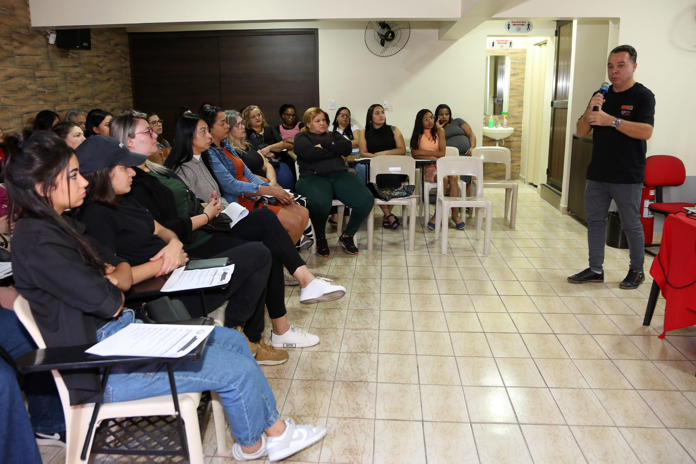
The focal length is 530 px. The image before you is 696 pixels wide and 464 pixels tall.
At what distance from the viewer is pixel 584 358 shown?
2.55 m

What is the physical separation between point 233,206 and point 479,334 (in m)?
1.49

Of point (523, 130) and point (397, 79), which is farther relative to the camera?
point (523, 130)

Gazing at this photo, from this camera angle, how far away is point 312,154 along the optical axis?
4.23 meters

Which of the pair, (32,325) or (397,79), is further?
(397,79)

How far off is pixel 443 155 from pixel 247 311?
3494mm

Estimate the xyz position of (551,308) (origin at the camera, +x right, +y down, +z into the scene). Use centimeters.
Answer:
(121, 45, 315)

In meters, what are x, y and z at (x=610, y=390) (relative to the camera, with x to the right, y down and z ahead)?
(1.12, 0.68, 2.27)

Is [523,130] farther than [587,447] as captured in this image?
Yes

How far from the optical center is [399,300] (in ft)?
11.0

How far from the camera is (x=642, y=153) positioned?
323 cm

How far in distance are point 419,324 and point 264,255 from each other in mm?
1072

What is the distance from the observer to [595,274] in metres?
3.53

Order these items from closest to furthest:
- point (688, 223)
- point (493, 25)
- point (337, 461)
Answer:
point (337, 461), point (688, 223), point (493, 25)

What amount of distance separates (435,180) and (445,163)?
0.66 meters

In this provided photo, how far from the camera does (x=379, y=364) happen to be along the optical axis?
99.3 inches

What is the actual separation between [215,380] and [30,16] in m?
4.82

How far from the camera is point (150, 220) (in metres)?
2.10

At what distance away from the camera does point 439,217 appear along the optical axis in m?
4.70

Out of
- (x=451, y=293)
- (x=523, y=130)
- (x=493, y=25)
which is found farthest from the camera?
(x=523, y=130)

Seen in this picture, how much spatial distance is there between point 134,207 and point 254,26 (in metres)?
5.17

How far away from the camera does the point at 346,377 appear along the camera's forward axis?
2.41m

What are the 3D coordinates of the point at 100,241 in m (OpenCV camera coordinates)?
(-0.85, 0.03, 1.82)
